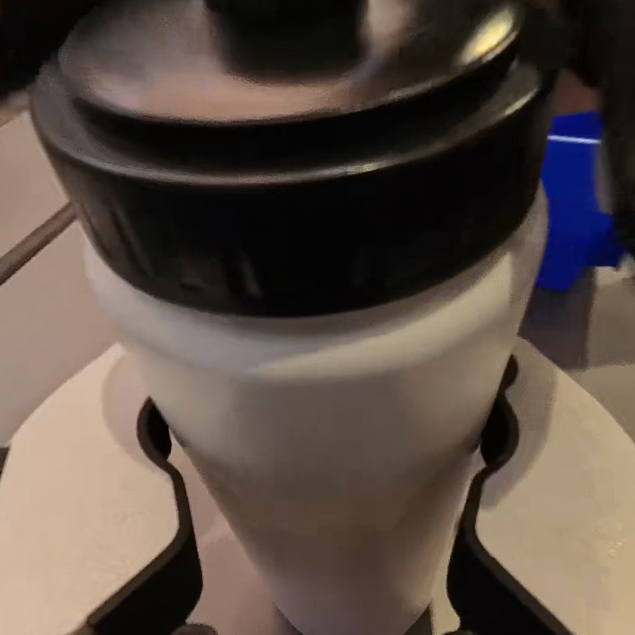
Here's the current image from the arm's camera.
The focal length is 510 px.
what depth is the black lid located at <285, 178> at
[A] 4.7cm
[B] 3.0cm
A
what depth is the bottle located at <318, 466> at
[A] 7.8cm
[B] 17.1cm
A
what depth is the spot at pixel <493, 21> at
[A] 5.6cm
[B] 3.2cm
A
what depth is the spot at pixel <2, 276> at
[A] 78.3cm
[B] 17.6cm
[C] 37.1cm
C
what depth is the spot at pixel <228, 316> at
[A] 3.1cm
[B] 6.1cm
B
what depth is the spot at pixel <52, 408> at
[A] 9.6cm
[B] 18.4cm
A
